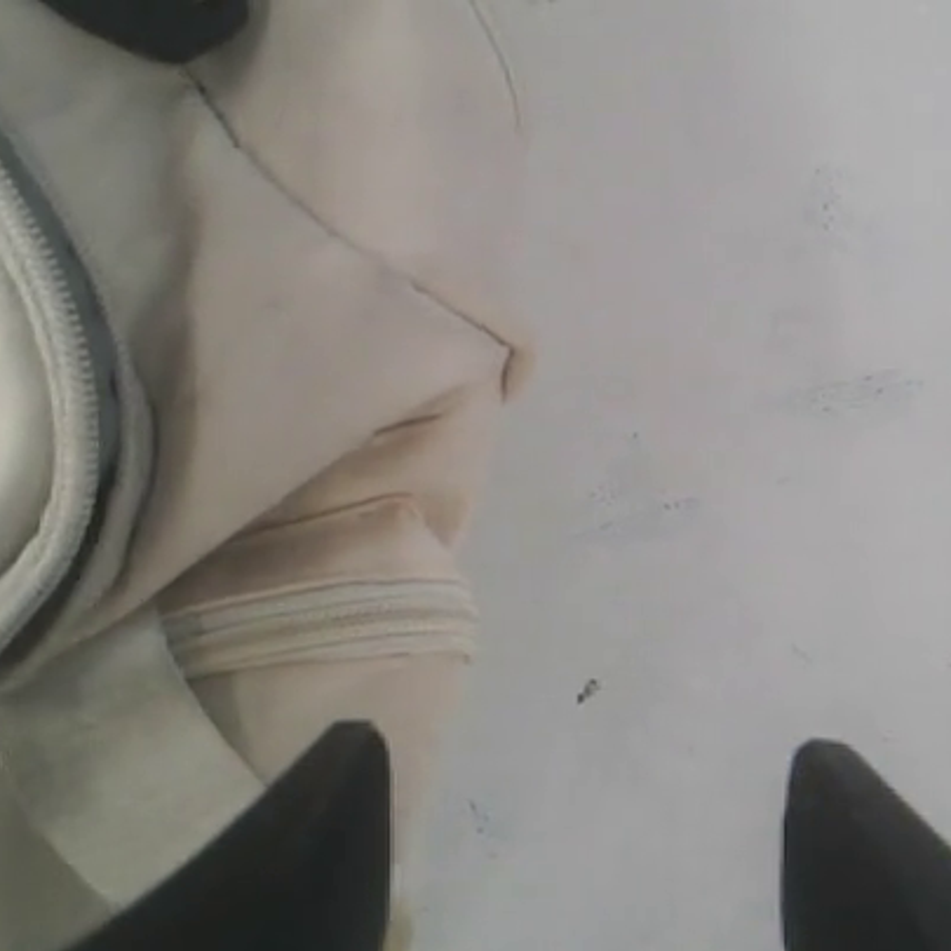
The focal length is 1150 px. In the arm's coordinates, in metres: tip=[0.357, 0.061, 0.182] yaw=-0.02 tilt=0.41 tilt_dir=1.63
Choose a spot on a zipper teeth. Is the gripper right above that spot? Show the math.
Zipper teeth: pixel (27, 240)
Spot straight below the gripper: (599, 674)
Error right in the picture ≈ -0.079 m
Error up in the picture ≈ 0.070 m
Picture right, in the arm's axes = (cos(yaw), sin(yaw)) = (cos(-0.02), sin(-0.02)) = (1.000, -0.020)
Picture up, in the arm's axes = (-sin(yaw), cos(yaw)) = (0.020, 1.000)
Move = error right × picture right + error up × picture up = -0.079 × (1.000, -0.020) + 0.070 × (0.020, 1.000) = (-0.078, 0.072) m
New position = tip + move = (0.357, 0.061) + (-0.078, 0.072) = (0.279, 0.133) m
Distance to move = √((-0.078)² + 0.072²) = 0.106 m
Lined up (within 0.02 m)? 0.106 ≥ 0.02, so no
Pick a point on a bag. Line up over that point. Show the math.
Bag: pixel (179, 341)
Spot straight below the gripper: (599, 674)
Error right in the picture ≈ -0.061 m
Error up in the picture ≈ 0.059 m
Picture right, in the arm's axes = (cos(yaw), sin(yaw)) = (cos(-0.02), sin(-0.02)) = (1.000, -0.020)
Picture up, in the arm's axes = (-sin(yaw), cos(yaw)) = (0.020, 1.000)
Move = error right × picture right + error up × picture up = -0.061 × (1.000, -0.020) + 0.059 × (0.020, 1.000) = (-0.060, 0.060) m
New position = tip + move = (0.357, 0.061) + (-0.060, 0.060) = (0.297, 0.121) m
Distance to move = √((-0.060)² + 0.060²) = 0.085 m
Lined up before moving (within 0.02 m)? 0.085 ≥ 0.02, so no
